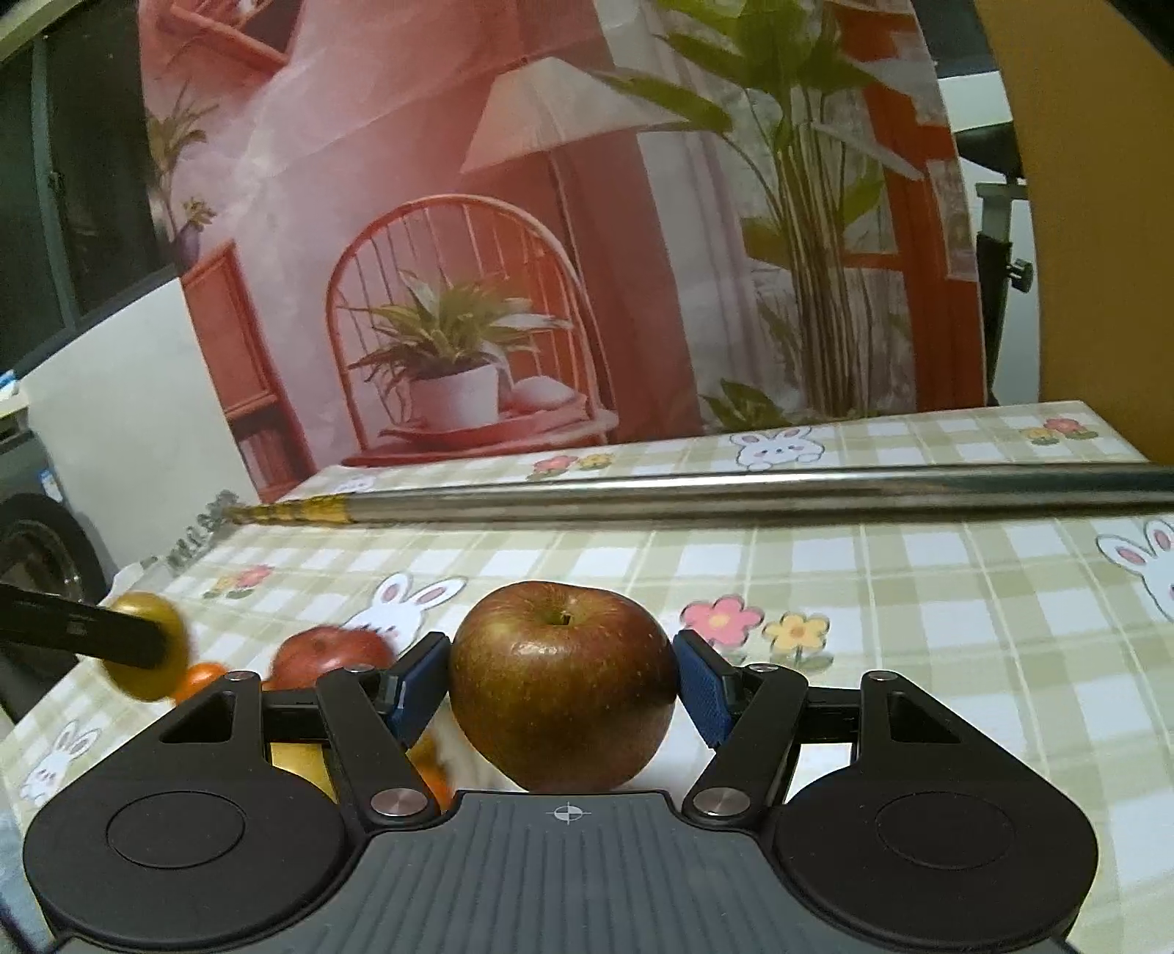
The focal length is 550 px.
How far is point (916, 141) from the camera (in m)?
0.42
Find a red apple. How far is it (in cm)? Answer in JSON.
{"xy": [315, 650], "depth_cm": 20.8}
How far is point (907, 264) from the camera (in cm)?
49.5
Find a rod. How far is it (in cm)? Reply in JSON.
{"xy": [992, 488], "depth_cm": 24.5}
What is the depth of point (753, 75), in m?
0.44
